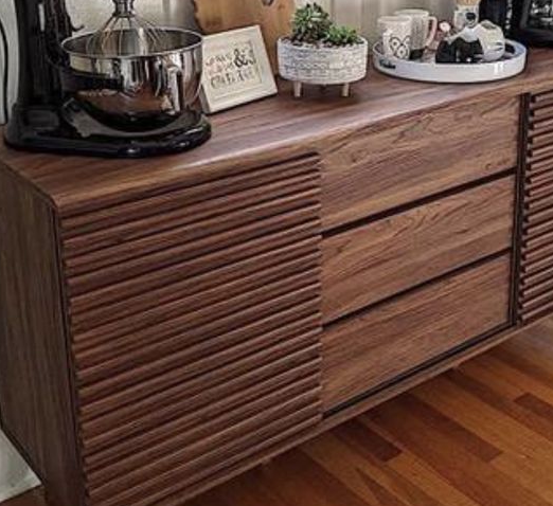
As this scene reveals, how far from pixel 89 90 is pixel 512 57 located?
891 mm

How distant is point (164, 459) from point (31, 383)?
0.86 feet

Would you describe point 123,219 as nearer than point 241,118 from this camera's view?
Yes

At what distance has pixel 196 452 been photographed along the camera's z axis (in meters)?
1.62

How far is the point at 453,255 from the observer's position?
1.92 m

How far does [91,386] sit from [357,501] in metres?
0.67

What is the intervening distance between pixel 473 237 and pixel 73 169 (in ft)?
2.85

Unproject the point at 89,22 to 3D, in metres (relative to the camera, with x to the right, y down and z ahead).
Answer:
(-0.34, -0.42, 1.75)

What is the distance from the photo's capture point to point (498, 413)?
2141 mm

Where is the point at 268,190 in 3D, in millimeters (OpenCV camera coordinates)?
(-13, -101, 1544)

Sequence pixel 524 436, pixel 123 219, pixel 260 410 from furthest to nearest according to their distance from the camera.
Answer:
pixel 524 436, pixel 260 410, pixel 123 219

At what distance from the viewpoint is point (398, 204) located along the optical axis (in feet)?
5.83

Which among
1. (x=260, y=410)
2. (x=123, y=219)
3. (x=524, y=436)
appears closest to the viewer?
(x=123, y=219)

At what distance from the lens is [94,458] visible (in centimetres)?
150

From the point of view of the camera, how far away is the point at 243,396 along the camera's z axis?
1.64 meters

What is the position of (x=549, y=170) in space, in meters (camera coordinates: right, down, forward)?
(0.57, -0.17, 2.00)

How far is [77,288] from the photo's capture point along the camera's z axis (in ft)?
4.54

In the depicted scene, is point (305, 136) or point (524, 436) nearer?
point (305, 136)

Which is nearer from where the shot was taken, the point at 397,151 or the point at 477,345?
the point at 397,151

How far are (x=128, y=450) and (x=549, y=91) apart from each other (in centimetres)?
108

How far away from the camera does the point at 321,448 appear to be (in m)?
2.04

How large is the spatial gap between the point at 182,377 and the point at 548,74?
38.4 inches

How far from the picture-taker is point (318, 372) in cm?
176
